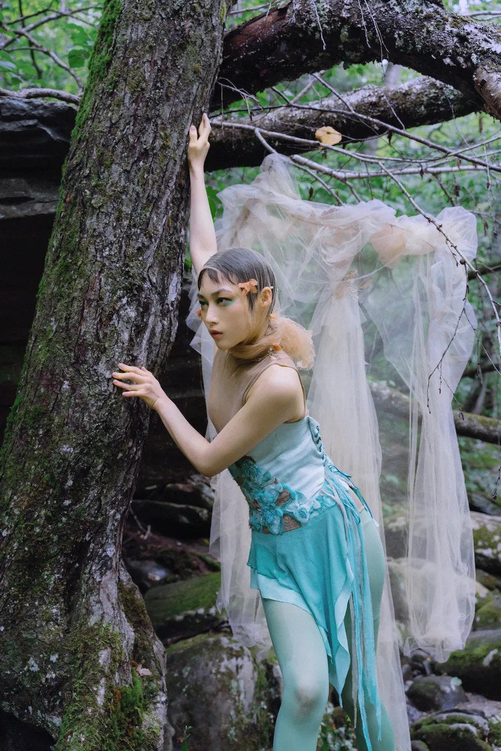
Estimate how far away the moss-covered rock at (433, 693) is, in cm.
392.7
